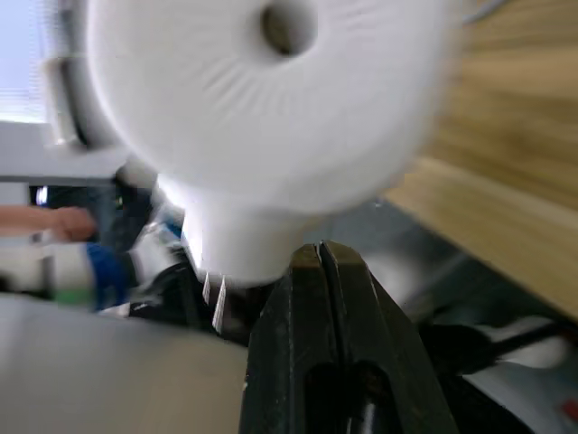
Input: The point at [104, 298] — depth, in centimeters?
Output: Roughly 33.2 cm
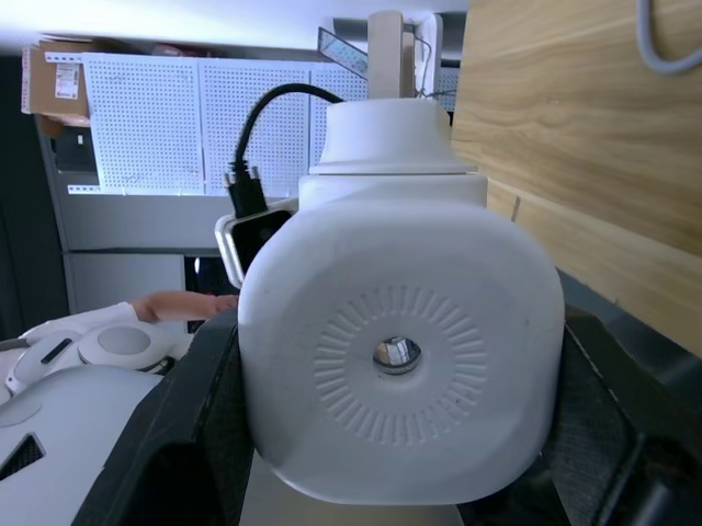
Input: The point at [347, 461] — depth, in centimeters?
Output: Roughly 7.8 cm
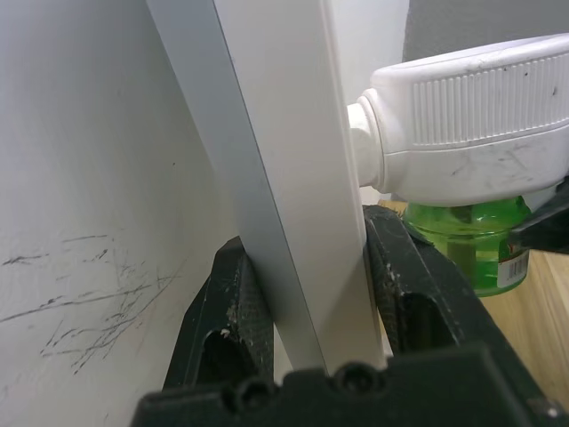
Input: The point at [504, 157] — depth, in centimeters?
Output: Roughly 8.6 cm
